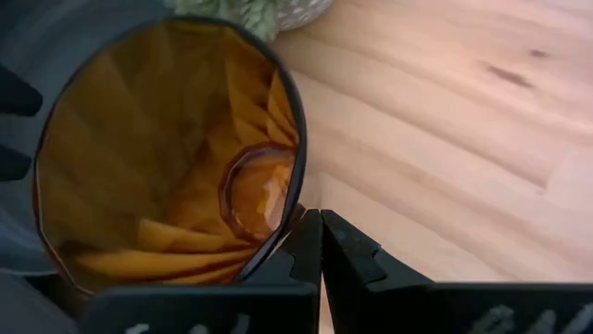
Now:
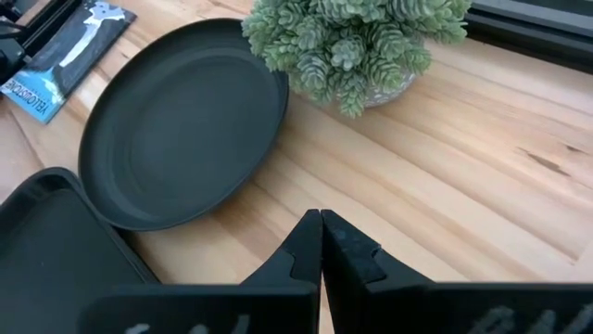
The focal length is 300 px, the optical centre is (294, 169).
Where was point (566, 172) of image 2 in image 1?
[532, 83]
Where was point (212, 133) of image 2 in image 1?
hidden
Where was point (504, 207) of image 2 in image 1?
[466, 137]
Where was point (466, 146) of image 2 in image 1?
[416, 66]
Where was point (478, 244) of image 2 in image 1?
[439, 187]
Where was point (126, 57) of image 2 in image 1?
out of view
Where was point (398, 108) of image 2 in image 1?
[329, 26]
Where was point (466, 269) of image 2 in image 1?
[428, 219]
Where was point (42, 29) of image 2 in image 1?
out of view
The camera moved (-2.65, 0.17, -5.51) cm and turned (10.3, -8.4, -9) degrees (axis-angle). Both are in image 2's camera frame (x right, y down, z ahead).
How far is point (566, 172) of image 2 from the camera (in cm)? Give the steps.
Same point in image 1: (532, 83)
Lens distortion: small
With the camera's turn undone = (532, 83) rotated by (-10.3, 8.4, 9) degrees = (614, 177)
Disparity in x = 614 − 566 = 48 px
Pixels from centre = 614 − 294 = 320 px
Depth = (focal length × move right − pixels from centre × move ahead) / disparity = (300 × (-2.65) − 320 × (-5.51)) / 48 = (-795 − (-1763.2)) / 48 = 968.2 / 48 = 20.2 cm
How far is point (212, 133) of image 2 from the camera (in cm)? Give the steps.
Same point in image 1: hidden, so can't triangulate
Depth by eye ≈ 32.1 cm
